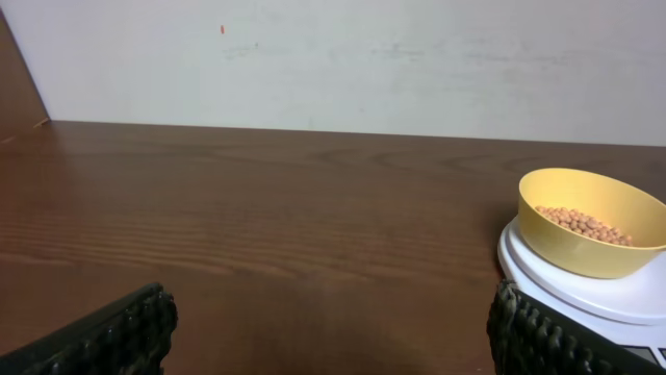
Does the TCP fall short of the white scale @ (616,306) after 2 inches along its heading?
Yes.
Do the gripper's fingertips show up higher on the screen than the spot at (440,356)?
Yes.
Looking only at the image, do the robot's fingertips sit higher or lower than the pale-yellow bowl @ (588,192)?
Lower.
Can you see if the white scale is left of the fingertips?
No.
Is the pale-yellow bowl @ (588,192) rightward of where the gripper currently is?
Yes.
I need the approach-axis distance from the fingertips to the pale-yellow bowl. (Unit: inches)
Approximately 9 inches.
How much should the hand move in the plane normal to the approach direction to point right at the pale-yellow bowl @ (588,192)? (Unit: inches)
Right: 10 inches, then down: 3 inches.
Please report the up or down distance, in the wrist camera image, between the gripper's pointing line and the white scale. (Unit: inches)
Down: 5 inches.
